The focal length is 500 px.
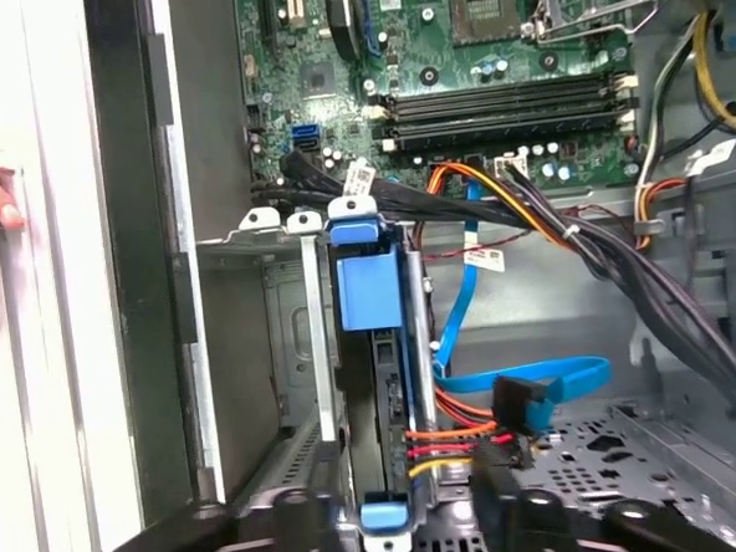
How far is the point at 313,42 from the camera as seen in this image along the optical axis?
0.315 m

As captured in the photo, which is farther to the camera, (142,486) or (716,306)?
(716,306)

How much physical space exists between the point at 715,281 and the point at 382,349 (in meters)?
0.244

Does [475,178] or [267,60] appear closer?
[475,178]

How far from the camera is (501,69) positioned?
0.300 meters

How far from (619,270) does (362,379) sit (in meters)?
0.144

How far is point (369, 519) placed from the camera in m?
0.177

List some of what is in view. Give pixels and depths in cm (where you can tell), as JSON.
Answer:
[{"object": "blue data cable", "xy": [576, 373]}, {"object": "disk", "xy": [368, 289], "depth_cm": 17.7}, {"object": "metal drive cage", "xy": [318, 330], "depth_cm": 18.1}]

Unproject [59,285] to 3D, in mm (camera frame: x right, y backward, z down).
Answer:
(-222, -356, 7)

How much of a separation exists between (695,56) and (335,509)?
0.313 m

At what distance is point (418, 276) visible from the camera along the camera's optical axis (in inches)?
7.33

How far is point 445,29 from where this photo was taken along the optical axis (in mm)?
308

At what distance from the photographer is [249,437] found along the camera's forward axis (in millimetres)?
257

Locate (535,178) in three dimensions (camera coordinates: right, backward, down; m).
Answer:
(0.105, -0.305, -0.061)

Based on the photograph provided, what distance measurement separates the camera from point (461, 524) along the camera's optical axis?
0.677 feet

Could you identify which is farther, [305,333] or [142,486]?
[305,333]

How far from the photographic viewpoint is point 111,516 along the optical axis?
0.357 m

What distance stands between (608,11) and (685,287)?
6.74 inches
